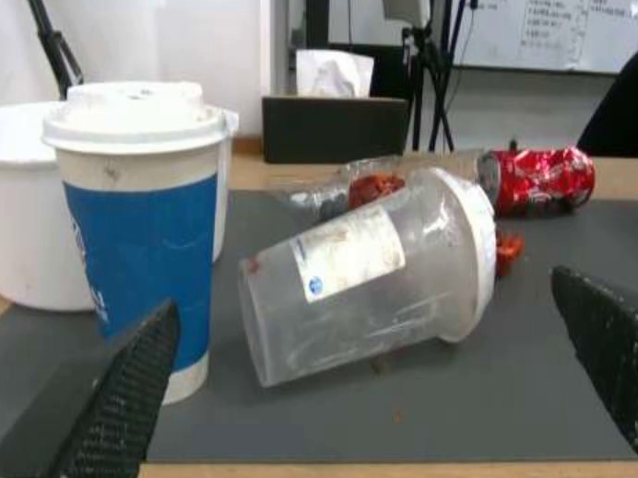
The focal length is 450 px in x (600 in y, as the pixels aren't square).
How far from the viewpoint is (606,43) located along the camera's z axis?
2454 millimetres

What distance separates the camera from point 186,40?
0.719 m

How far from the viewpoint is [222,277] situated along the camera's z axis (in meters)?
0.376

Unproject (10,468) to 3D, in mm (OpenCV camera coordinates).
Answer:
(-48, 27, 69)

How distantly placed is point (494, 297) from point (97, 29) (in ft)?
2.287

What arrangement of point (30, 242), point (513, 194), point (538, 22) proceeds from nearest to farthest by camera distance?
point (30, 242) < point (513, 194) < point (538, 22)

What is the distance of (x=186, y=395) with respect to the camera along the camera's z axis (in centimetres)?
25.2

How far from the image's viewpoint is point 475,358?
28.7cm

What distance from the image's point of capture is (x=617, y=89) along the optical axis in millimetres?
1694

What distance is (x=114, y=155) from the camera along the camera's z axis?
0.195 m

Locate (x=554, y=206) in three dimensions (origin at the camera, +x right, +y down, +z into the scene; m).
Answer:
(0.278, -0.028, 0.525)

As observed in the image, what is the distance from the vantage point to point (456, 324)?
0.269 m

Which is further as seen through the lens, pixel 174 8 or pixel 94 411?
pixel 174 8

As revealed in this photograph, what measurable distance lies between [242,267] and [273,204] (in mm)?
285

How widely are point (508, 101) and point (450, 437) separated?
9.006ft

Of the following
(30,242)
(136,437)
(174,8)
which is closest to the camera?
(136,437)

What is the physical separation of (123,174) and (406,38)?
2.233 meters

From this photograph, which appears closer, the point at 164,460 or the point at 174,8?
the point at 164,460

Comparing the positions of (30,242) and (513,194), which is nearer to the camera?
(30,242)

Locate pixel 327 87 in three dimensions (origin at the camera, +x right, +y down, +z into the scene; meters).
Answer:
(0.014, -0.184, 0.732)

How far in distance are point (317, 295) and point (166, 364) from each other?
0.133 m

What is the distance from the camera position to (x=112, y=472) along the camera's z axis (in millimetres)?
84

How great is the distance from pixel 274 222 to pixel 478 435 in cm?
30.0
